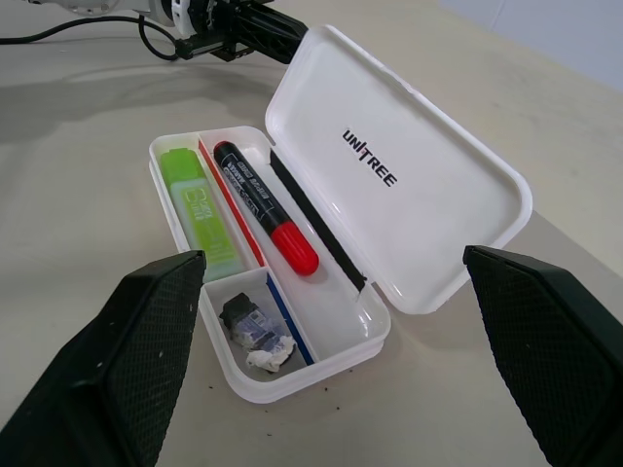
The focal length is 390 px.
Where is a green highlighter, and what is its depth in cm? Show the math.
Position in the image: (204, 228)
Endpoints: (180, 221), (215, 207)
Apparent size = sqrt((215 - 180)**2 + (221 - 207)**2) = 38 px
Actual size ~ 2.3 cm
Distance from the camera = focal length * actual size / apparent size = 390 * 2.3 / 38 = 23.6 cm
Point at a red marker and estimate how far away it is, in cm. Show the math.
Position in the image: (256, 195)
Endpoints: (254, 216), (276, 200)
Apparent size = sqrt((276 - 254)**2 + (216 - 200)**2) = 27 px
Actual size ~ 1.7 cm
Distance from the camera = focal length * actual size / apparent size = 390 * 1.7 / 27 = 24.6 cm
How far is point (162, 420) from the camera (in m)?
0.071
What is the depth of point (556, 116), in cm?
45.4
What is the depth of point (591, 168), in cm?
37.8
